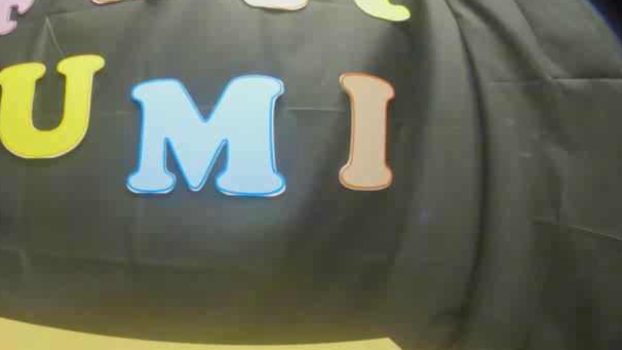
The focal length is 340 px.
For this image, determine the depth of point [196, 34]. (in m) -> Close to 0.738 meters.
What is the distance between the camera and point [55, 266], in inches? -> That's 22.6 inches.
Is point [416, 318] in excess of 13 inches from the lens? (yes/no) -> yes
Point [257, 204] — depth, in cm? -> It's 70.5 centimeters away.
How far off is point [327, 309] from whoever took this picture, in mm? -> About 724 millimeters.
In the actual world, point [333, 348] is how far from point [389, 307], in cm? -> Somewhere around 20.4 centimeters.
